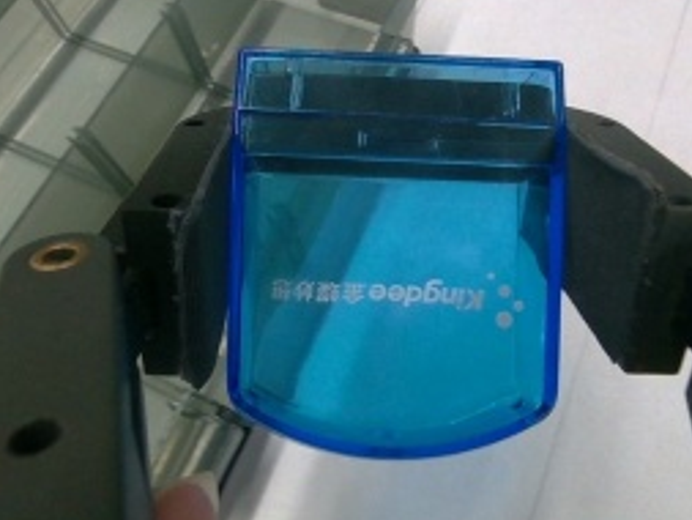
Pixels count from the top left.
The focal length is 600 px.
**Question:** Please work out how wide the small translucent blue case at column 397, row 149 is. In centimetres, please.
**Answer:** Close to 5.3 centimetres.

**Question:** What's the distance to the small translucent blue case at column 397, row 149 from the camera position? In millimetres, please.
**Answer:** 98 millimetres, roughly.

